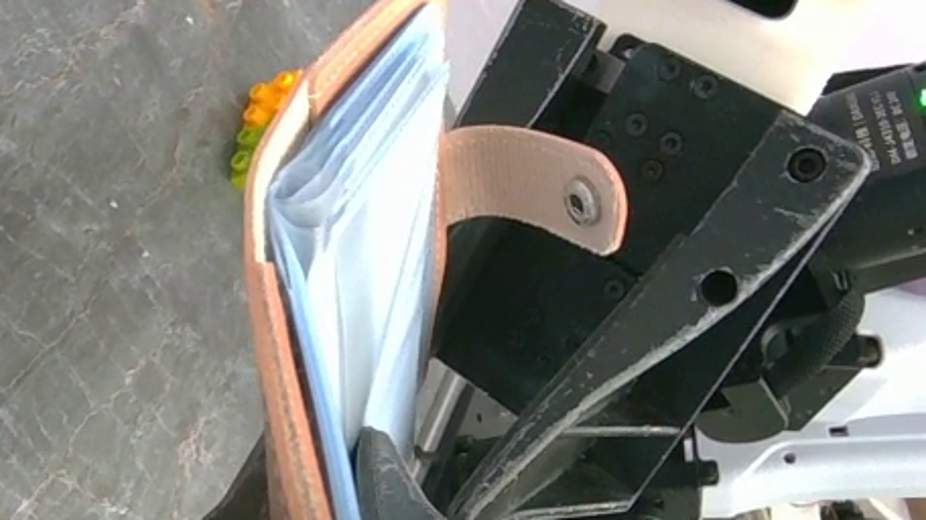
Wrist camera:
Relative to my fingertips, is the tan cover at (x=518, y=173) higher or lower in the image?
higher

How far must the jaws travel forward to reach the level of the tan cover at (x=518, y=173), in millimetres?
79

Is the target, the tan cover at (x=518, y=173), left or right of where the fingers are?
right

